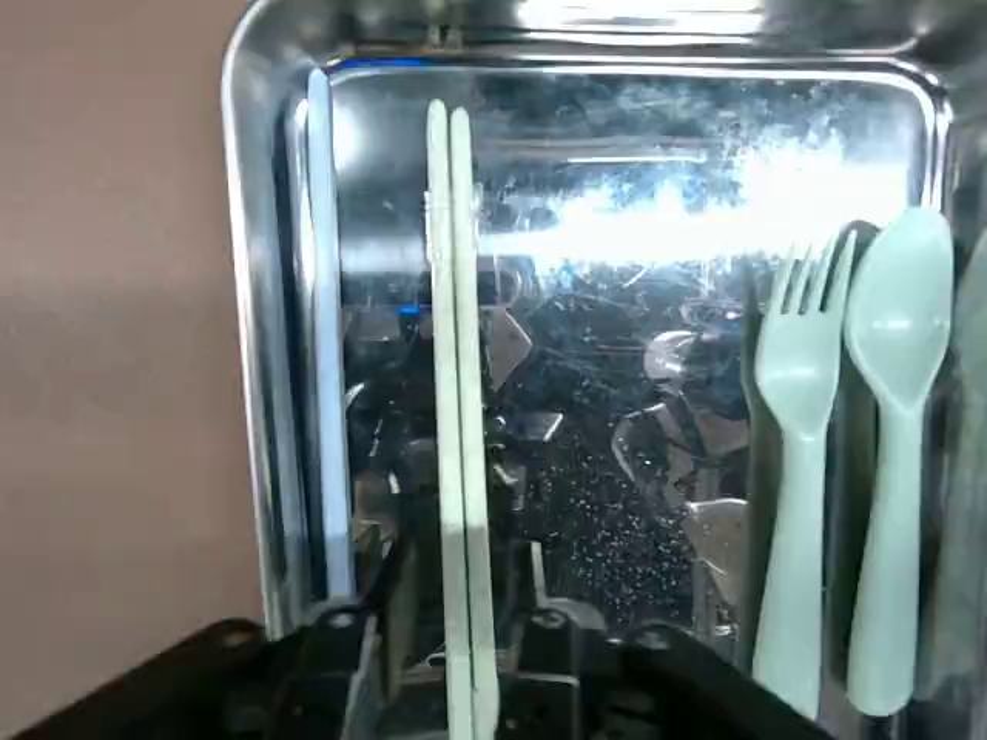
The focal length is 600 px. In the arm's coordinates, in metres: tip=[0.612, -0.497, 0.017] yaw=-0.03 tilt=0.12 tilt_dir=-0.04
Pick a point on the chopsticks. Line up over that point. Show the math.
Chopsticks: pixel (458, 401)
Where the gripper would land: (462, 557)
Gap right in the picture ~ 0.000 m
Gap up in the picture ~ 0.043 m
Picture right, in the arm's axes = (cos(yaw), sin(yaw)) = (cos(-0.03), sin(-0.03)) = (1.000, -0.030)
Picture up, in the arm's axes = (-sin(yaw), cos(yaw)) = (0.030, 1.000)
Move = gap right * picture right + gap up * picture up = 0.000 * (1.000, -0.030) + 0.043 * (0.030, 1.000) = (0.001, 0.043) m
New position = tip + move = (0.612, -0.497) + (0.001, 0.043) = (0.613, -0.454) m
Distance to move = sqrt(0.001**2 + 0.043**2) = 0.043 m
Already lined up (within 0.02 m)? 0.043 >= 0.02, so no
